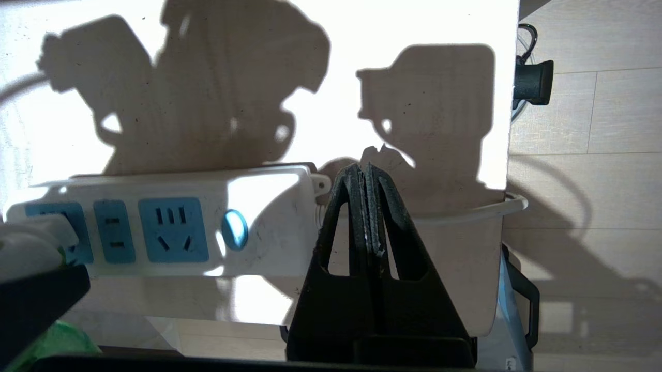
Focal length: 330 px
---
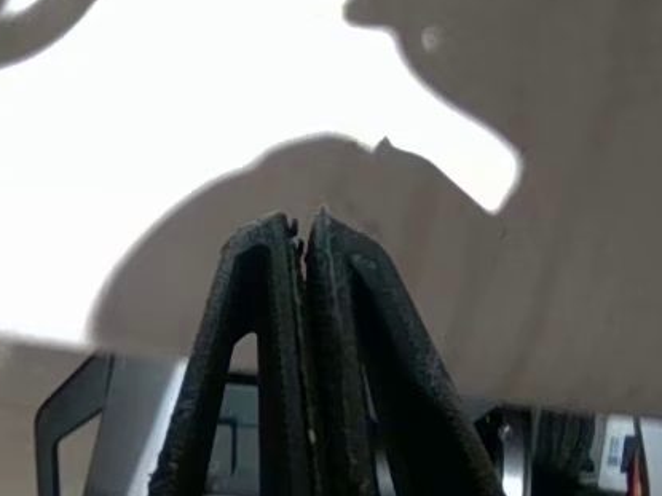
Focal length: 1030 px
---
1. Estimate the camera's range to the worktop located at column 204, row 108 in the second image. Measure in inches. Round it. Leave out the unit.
8
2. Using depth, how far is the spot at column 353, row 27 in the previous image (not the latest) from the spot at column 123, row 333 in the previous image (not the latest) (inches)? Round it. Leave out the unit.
57
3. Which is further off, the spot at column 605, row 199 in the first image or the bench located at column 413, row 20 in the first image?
spot at column 605, row 199 in the first image
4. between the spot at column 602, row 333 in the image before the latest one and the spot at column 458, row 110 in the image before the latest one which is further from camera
spot at column 602, row 333 in the image before the latest one
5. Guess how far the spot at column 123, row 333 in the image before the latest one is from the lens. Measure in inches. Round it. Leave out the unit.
49
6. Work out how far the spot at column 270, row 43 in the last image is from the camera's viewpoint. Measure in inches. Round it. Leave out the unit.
8
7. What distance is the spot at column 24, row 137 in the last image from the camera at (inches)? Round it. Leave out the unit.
8
